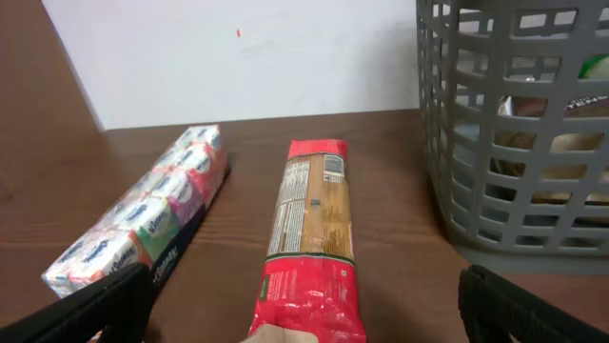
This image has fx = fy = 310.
How much further along its pointing direction must the tool tip go to reach the level of the white barcode label at x=333, y=161? About 31.2 centimetres.
My fingers vs the white barcode label at x=333, y=161: how far apart, left to right? Right: 3.6 centimetres.
